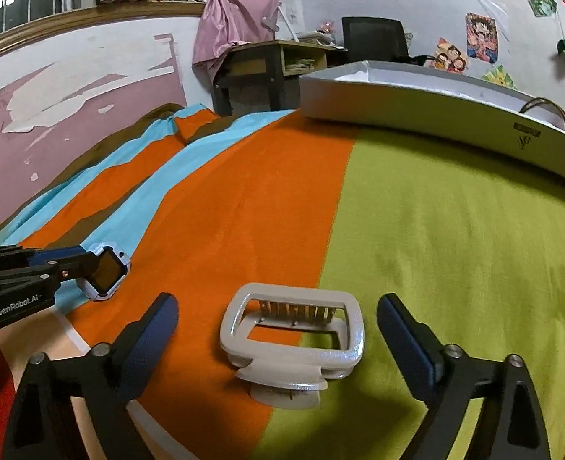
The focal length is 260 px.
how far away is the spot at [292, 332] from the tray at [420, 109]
~16.3 centimeters.
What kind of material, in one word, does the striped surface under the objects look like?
Fabric
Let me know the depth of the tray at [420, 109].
~14.6 centimeters.
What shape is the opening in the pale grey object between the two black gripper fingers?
Roughly rectangular
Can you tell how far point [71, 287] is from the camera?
~18.9 centimeters.
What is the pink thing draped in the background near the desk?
It looks like a piece of hanging cloth.
